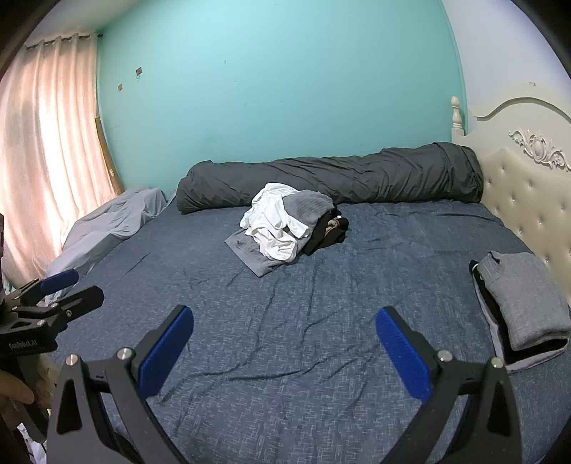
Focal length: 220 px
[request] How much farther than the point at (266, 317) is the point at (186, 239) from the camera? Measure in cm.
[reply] about 43.9 centimetres
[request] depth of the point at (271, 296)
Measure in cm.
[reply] about 63.3 centimetres
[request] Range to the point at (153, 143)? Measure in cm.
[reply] about 137.8 centimetres
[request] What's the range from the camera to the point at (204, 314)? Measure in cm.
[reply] about 59.3 centimetres
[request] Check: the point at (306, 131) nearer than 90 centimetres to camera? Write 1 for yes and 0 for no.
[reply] 0
